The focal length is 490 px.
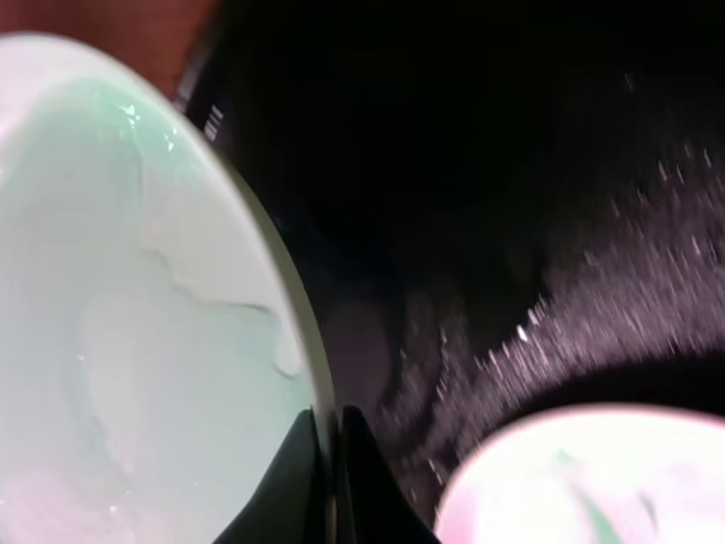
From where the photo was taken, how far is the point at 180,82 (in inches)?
10.72

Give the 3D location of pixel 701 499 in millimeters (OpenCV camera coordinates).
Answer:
(105, 71, 161)

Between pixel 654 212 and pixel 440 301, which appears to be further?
pixel 440 301

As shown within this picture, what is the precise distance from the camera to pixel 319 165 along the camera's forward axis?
0.222 meters

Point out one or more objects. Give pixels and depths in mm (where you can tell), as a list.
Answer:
- mint plate (71, 302)
- tray (526, 180): 171 mm

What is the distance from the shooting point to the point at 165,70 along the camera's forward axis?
27.9cm

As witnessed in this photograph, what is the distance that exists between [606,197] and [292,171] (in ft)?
0.442

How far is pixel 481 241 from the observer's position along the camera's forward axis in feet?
0.610

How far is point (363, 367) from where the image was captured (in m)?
0.237

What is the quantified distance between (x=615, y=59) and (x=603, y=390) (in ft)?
0.347

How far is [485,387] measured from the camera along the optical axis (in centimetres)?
20.0

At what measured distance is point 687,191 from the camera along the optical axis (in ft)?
0.477

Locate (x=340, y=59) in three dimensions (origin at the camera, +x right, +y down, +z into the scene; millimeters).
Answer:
(-9, -88, 202)

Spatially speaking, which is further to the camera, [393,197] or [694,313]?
[393,197]

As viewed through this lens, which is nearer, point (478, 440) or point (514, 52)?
point (514, 52)

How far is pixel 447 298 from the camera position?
200mm

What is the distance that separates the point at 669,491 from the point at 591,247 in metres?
0.083

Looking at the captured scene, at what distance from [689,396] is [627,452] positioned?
0.090ft
